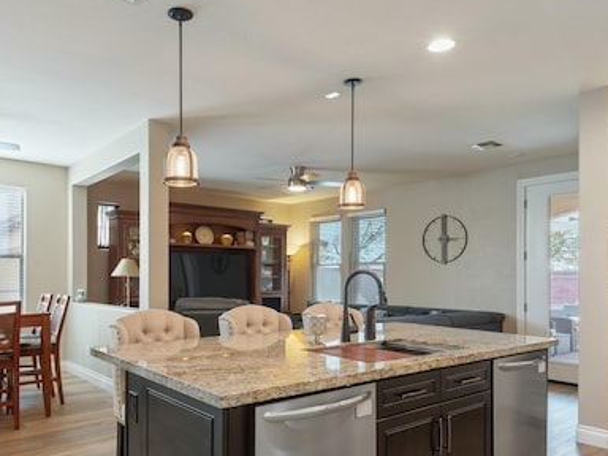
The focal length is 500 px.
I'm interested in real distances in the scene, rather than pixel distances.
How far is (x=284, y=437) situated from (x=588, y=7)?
2.67 metres

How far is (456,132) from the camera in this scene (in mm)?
5130

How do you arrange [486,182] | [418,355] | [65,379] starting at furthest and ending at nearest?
1. [486,182]
2. [65,379]
3. [418,355]

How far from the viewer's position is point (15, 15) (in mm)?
2699

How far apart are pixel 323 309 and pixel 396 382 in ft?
5.06

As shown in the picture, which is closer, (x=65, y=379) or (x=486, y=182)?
(x=65, y=379)

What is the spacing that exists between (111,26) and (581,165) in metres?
3.46

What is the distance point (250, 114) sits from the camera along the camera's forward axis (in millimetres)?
4513

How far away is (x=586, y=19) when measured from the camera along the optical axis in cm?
296

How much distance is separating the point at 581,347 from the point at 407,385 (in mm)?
2458

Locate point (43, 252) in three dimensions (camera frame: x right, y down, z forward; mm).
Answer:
(-3348, 316, 6196)

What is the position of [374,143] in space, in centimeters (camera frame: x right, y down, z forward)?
(73, -89, 554)

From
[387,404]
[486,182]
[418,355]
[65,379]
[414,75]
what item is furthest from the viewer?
[486,182]

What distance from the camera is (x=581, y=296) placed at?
156 inches

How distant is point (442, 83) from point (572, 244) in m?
3.19

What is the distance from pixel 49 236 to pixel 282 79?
4187 mm

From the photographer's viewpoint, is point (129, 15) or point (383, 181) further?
point (383, 181)

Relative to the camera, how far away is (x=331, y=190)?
329 inches

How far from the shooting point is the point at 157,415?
6.11 feet

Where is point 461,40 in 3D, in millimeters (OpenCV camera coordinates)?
(920, -1101, 3159)

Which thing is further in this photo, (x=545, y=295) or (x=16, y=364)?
(x=545, y=295)

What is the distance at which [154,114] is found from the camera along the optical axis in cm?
444

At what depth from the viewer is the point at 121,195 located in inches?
290
